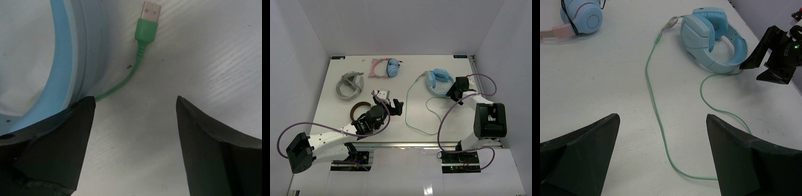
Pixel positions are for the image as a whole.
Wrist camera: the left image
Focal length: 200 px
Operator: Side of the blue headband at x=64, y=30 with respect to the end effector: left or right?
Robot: left
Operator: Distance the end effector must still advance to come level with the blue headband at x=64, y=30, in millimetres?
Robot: around 13 millimetres
